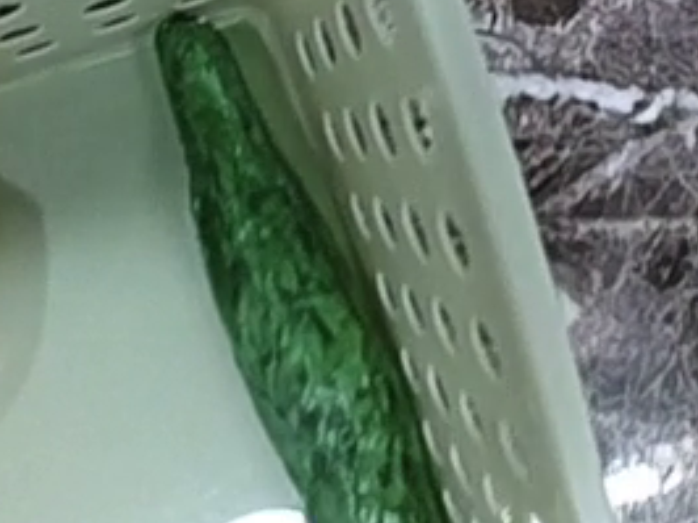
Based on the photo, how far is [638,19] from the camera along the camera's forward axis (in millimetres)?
187

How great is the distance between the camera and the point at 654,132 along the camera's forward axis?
0.628ft

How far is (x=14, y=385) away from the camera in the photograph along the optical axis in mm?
170

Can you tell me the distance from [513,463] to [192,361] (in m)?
0.076

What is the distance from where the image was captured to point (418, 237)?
0.130 meters

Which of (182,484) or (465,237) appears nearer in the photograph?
(465,237)

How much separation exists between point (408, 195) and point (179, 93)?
0.171ft

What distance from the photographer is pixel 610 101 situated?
18.8 cm

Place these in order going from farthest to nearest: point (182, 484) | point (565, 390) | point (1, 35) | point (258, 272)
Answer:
point (182, 484), point (258, 272), point (1, 35), point (565, 390)

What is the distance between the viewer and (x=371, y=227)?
15.1 centimetres

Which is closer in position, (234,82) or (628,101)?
(234,82)

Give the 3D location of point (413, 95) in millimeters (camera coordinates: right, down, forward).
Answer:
(8, -20, 106)

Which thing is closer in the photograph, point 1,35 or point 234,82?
point 1,35

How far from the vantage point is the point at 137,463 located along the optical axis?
177 millimetres

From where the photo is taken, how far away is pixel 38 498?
0.570 ft

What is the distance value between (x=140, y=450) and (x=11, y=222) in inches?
2.06

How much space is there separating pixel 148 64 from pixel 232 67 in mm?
23

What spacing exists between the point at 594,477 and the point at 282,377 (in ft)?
0.213

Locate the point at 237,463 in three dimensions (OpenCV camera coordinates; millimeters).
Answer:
(-22, 41, 180)

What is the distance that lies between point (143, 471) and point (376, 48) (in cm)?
10.5

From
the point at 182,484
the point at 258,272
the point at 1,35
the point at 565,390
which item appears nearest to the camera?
the point at 565,390

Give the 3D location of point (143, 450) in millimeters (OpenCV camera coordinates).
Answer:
(-41, 39, 176)

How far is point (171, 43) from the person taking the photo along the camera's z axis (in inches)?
5.94
